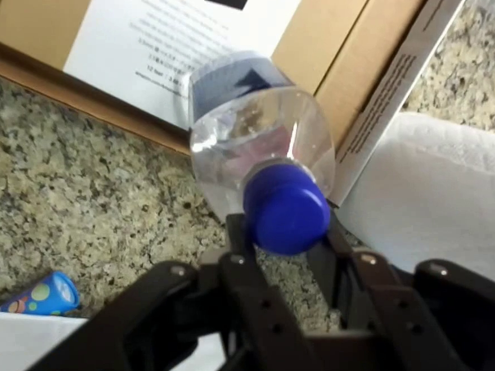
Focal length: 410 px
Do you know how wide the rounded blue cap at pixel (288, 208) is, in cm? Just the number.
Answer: 2.9
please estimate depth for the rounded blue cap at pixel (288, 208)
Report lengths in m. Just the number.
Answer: 0.145
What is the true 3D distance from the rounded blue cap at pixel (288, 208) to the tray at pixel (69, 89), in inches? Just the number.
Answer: 8.2
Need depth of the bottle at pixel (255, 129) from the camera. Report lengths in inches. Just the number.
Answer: 7.2
